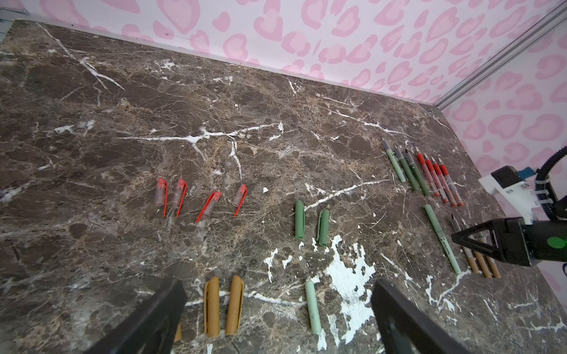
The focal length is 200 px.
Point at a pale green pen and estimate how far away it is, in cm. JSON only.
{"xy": [384, 143], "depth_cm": 51.1}
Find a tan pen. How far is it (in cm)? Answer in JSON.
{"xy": [487, 273], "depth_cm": 43.3}
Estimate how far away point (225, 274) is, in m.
0.264
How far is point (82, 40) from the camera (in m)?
0.335
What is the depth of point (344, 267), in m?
0.328
